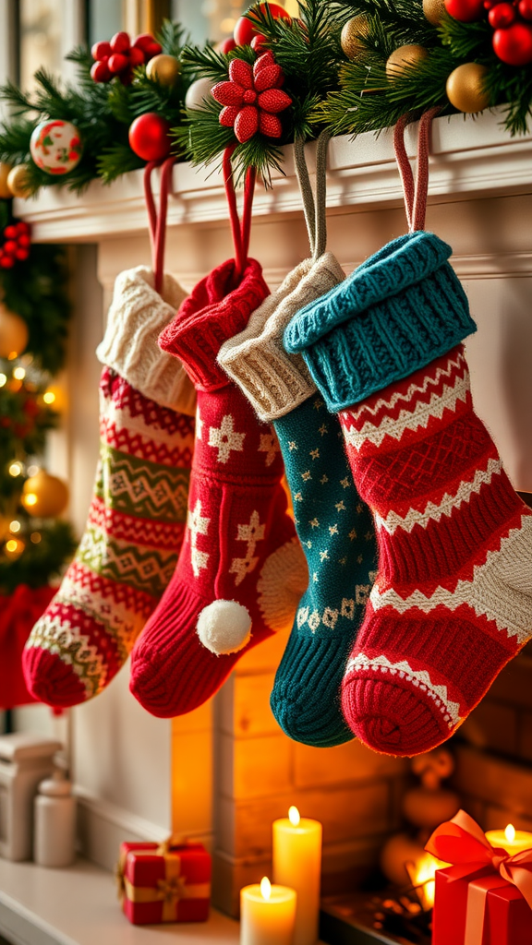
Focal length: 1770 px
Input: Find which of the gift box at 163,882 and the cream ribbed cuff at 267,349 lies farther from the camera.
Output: The gift box is deeper.
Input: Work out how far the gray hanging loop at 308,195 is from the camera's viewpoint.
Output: Roughly 136.8 centimeters from the viewpoint.
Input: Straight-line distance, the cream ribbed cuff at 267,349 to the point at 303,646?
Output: 23.5 centimeters or so.
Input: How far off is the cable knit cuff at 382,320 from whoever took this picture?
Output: It's 125.1 centimeters away.
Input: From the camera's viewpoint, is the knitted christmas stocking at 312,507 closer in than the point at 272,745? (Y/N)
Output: Y
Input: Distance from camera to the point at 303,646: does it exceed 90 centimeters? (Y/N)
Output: Y
